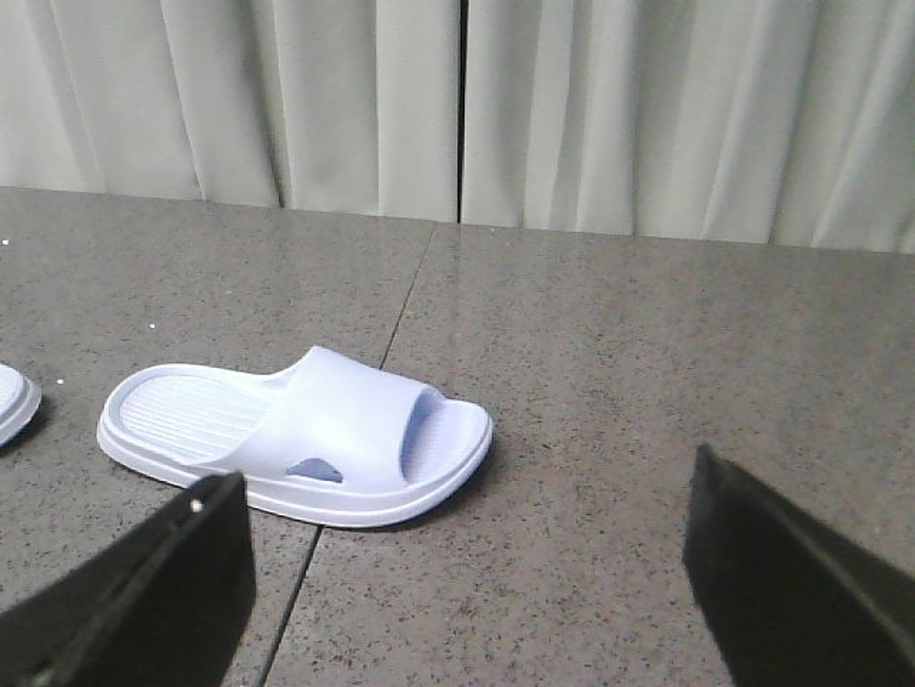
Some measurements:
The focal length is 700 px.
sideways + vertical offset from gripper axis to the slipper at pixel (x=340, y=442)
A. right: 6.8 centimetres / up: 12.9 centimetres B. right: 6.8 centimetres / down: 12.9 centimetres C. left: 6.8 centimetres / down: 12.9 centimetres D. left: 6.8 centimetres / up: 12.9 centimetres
C
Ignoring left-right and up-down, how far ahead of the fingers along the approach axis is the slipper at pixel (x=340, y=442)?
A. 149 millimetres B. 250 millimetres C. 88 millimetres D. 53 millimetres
B
